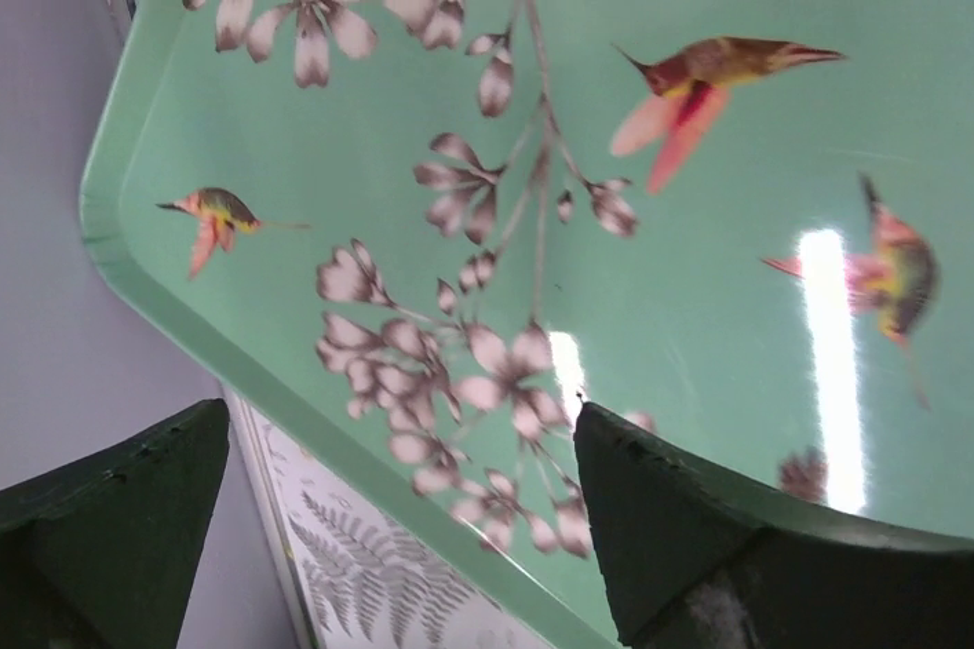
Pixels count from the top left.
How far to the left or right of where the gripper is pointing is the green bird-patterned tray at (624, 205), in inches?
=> 3.3 inches to the right.
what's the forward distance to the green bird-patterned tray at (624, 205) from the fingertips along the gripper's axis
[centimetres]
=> 9.7 centimetres.
